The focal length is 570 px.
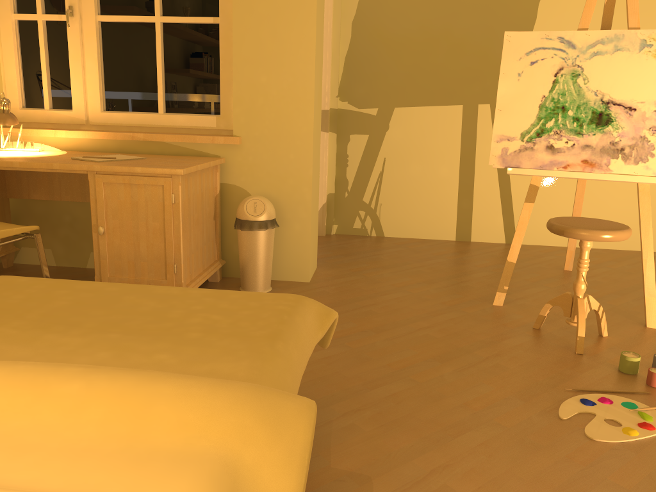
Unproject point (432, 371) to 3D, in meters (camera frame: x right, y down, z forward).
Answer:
(0.42, 0.50, 2.28)

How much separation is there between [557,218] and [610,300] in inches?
36.1

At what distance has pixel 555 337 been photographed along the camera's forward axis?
2671 millimetres

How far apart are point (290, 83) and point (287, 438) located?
2462mm

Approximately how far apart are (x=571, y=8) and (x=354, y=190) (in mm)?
2085

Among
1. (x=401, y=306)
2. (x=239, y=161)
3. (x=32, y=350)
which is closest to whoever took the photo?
(x=32, y=350)

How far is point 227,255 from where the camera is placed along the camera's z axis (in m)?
3.41

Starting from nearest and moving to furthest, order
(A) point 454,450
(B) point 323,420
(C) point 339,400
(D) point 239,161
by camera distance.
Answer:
(A) point 454,450 → (B) point 323,420 → (C) point 339,400 → (D) point 239,161

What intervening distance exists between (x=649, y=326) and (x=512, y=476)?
1.64m

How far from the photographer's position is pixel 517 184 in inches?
177

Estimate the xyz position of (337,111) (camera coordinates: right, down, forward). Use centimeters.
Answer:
(8, -107, 451)

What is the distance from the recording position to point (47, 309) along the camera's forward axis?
162cm

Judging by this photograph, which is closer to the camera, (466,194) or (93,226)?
(93,226)

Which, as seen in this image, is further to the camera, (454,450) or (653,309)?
(653,309)

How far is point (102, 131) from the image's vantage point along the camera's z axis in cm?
331

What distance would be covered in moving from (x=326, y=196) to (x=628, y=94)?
235 centimetres

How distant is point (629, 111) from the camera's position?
2.80 m

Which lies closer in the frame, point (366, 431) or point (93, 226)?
point (366, 431)

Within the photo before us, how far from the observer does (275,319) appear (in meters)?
1.59

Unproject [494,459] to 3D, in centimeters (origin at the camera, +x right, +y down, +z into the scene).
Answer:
(50, 64, 171)

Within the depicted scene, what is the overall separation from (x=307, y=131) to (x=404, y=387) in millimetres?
1630

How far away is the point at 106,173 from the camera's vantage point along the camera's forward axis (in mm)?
2669

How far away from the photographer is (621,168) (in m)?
2.81
